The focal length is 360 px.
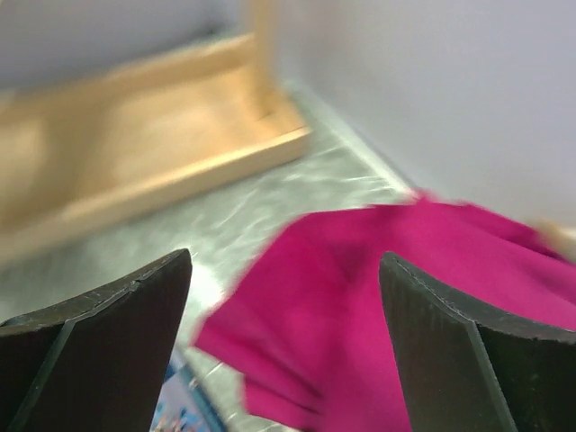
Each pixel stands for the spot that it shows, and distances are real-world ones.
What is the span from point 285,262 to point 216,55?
465 millimetres

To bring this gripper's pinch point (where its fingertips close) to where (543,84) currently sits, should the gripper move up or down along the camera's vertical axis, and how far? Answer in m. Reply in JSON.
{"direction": "up", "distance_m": 0.140}

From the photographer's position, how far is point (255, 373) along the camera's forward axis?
23.7cm

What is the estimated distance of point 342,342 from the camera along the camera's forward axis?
10.02 inches

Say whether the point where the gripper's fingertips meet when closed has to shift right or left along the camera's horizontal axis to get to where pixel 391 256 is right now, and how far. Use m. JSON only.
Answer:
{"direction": "right", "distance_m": 0.041}

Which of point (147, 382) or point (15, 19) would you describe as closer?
point (147, 382)

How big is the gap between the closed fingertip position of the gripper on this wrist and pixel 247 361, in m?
0.12

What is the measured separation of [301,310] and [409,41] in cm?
34.6

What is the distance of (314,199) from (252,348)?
31.9 cm

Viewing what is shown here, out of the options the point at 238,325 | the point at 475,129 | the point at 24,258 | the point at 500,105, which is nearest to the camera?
the point at 238,325

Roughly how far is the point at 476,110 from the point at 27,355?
1.465 ft

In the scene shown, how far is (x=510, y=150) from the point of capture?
0.39 metres

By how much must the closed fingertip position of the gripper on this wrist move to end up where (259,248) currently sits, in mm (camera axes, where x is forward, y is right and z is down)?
(338, -43, 29)

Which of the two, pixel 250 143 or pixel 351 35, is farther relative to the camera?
pixel 250 143

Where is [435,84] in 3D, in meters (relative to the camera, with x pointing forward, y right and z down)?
(0.425, 0.170, -0.157)

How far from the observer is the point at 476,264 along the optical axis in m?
0.27

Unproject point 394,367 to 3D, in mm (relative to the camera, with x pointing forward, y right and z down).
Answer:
(237, 67, 104)

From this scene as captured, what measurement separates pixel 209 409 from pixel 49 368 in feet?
1.23

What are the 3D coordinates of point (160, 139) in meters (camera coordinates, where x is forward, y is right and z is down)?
(0.547, -0.208, -0.115)

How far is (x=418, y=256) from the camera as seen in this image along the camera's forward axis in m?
0.27

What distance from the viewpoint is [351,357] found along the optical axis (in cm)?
24.8

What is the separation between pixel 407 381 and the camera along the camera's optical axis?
0.357ft

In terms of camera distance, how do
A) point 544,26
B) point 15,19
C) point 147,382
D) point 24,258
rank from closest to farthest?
point 147,382 < point 544,26 < point 24,258 < point 15,19

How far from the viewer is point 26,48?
0.53m

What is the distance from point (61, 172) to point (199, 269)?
9.97 inches

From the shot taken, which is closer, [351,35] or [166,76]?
[351,35]

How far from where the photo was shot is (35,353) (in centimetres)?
6.2
